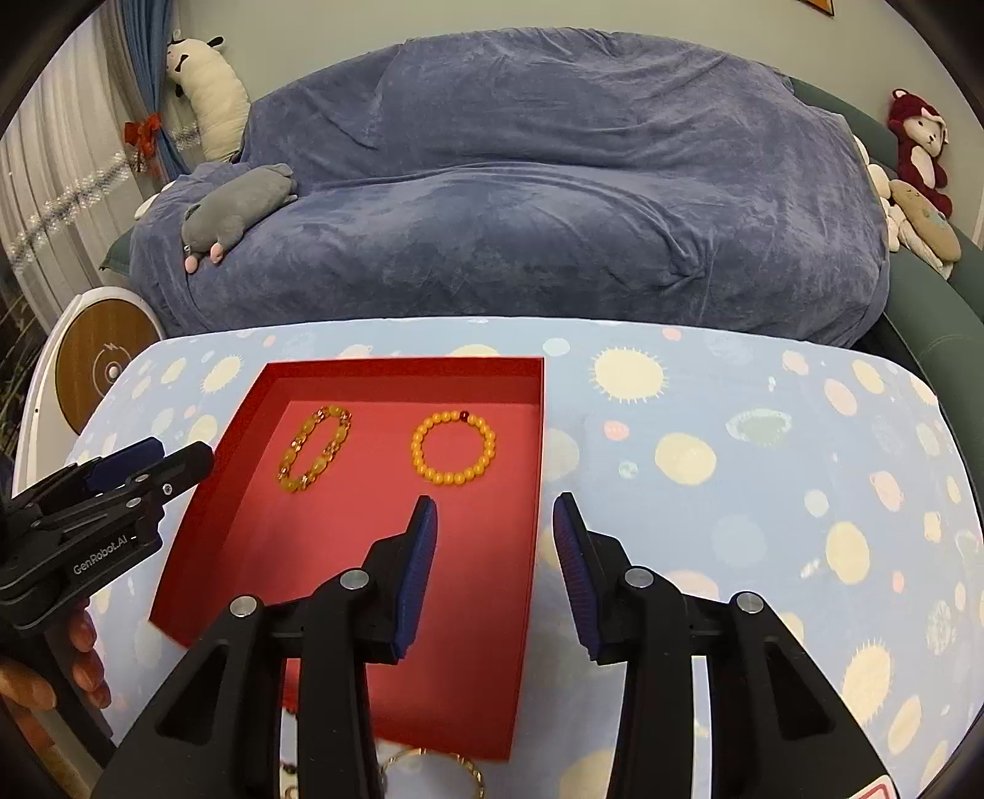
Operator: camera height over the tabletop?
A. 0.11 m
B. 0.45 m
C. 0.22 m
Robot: C.
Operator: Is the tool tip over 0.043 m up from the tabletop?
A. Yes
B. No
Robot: A.
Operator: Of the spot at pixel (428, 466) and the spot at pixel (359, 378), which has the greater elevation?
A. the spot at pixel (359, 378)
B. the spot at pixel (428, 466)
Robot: A.
